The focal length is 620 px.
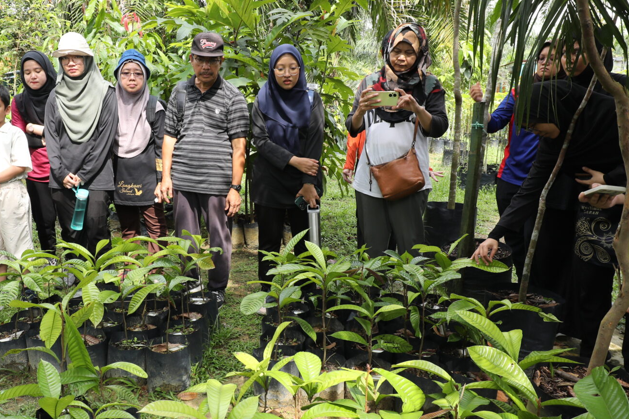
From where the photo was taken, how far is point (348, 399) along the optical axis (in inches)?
94.0

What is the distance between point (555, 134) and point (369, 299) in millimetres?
1235

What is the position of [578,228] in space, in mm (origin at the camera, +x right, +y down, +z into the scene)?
(1224, 96, 3181)

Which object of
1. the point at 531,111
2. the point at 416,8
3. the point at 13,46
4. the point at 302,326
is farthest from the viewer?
the point at 416,8

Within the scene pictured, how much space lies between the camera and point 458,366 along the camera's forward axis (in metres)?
2.90

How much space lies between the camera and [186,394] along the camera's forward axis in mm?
2936

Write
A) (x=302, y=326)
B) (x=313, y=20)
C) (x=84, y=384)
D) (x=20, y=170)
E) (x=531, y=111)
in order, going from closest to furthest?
(x=84, y=384)
(x=302, y=326)
(x=531, y=111)
(x=20, y=170)
(x=313, y=20)

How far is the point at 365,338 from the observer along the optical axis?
2.91 meters

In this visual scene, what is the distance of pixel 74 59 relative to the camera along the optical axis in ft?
12.7

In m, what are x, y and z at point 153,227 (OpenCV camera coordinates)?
(-1.11, 0.12, 4.14)

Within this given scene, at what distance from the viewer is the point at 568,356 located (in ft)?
11.0

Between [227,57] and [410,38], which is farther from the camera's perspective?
[227,57]

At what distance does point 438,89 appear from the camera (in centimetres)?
362

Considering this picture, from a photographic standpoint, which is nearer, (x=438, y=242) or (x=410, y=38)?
(x=410, y=38)

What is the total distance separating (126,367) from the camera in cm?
204

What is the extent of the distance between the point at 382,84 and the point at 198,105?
109cm

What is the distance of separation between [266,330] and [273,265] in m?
0.72

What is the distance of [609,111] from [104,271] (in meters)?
2.43

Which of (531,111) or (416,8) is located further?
(416,8)

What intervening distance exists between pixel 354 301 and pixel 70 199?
2054 millimetres

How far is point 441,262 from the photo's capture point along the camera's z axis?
9.63 ft

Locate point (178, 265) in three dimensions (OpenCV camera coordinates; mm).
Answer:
(-695, 284, 3065)

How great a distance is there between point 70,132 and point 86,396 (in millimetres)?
1949
